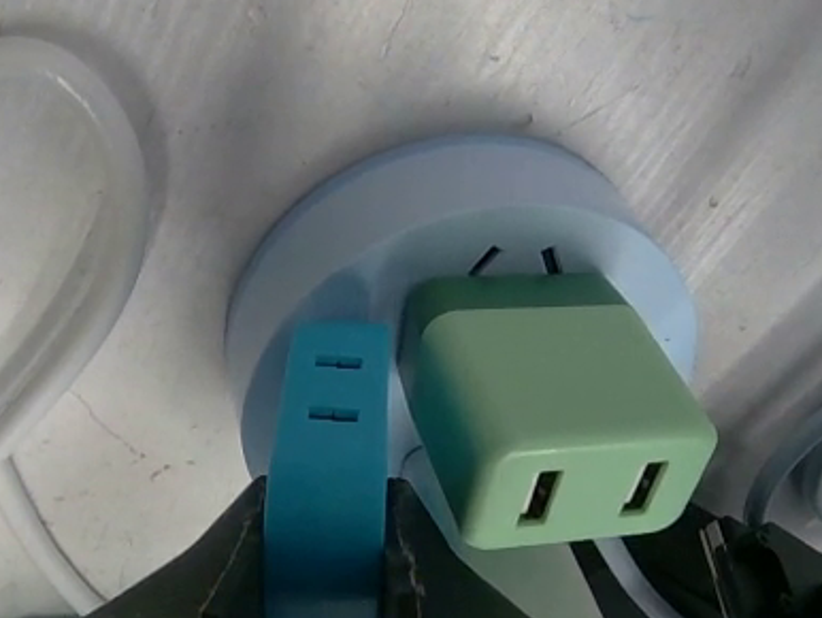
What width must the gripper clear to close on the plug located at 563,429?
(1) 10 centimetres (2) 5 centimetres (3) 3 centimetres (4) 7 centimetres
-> 2
